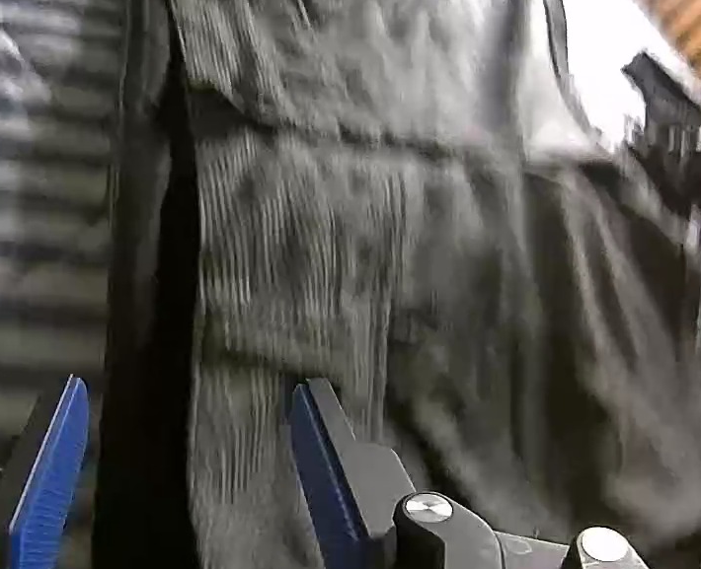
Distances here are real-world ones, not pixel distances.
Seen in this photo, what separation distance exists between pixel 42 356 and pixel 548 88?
43.2 centimetres

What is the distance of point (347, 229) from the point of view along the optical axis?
0.251 metres

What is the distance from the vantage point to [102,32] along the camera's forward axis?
0.809 ft

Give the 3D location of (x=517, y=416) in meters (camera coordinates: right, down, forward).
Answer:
(0.081, 0.062, 0.277)

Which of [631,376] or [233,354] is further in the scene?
[631,376]

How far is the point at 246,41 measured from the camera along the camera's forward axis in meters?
0.275

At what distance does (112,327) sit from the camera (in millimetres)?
195

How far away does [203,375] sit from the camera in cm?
19.9

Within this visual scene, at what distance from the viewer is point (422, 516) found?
0.263 feet

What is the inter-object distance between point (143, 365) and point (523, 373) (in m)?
0.182

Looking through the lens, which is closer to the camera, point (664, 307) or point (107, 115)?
point (107, 115)

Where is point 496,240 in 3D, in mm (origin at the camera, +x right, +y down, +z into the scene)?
(75, -21, 304)

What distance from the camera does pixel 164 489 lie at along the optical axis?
0.182 metres

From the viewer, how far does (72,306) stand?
0.625 ft

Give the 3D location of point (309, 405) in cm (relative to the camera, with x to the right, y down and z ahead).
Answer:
(-0.7, 2.2, 11.0)

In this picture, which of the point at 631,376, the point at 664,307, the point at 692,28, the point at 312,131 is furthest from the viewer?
the point at 692,28

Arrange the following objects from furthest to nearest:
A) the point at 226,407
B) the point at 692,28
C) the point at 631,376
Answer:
the point at 692,28 → the point at 631,376 → the point at 226,407

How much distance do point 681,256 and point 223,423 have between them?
1.231 ft

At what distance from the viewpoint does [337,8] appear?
0.339 meters

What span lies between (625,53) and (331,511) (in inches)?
30.61

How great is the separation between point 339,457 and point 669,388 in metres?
0.358

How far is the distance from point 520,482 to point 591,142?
32.1cm

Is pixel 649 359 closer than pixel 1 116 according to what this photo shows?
No
